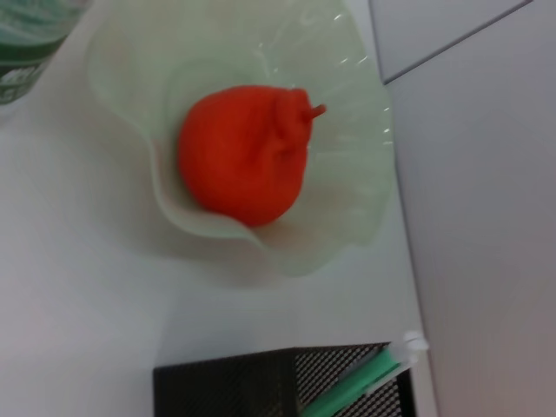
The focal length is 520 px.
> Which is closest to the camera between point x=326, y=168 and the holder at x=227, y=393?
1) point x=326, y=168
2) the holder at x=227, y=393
2
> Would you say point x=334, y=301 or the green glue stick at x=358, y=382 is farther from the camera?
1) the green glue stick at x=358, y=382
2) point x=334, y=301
2
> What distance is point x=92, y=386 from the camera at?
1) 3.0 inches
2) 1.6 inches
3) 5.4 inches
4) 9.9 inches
4
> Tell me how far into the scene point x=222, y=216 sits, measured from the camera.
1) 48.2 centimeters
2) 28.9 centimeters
2
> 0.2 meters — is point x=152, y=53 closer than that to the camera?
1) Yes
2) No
2
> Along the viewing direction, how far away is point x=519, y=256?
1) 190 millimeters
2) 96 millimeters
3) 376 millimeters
3
